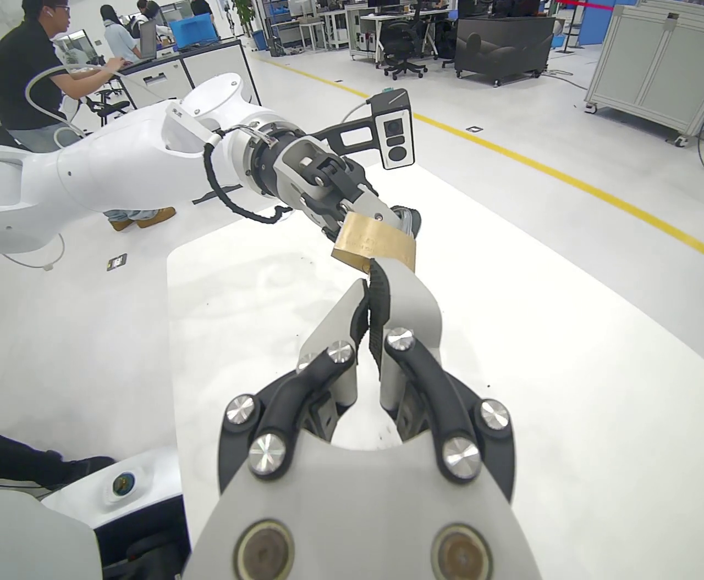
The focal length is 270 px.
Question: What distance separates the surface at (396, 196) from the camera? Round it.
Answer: 57 cm

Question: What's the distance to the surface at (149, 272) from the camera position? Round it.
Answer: 170 cm

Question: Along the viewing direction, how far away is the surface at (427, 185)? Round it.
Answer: 58 cm

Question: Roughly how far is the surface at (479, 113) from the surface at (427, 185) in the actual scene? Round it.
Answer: 292 cm

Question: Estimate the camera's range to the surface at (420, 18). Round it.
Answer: 412 cm

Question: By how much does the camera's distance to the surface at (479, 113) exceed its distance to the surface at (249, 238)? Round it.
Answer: 221 cm

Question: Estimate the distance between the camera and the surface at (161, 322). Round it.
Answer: 140 cm

